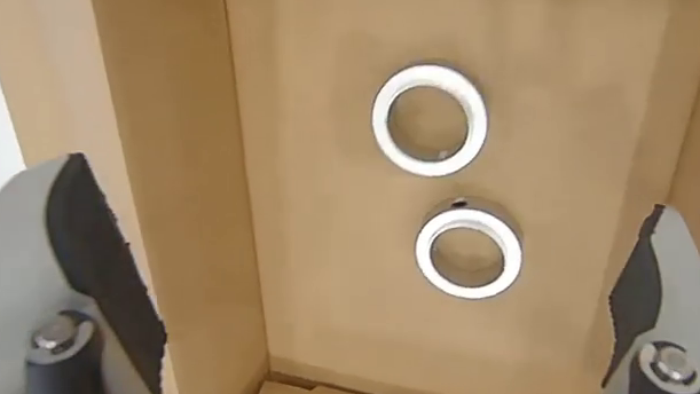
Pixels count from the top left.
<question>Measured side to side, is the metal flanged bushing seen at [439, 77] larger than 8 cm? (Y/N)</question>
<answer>N</answer>
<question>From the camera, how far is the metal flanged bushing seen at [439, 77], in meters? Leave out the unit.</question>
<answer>0.224</answer>
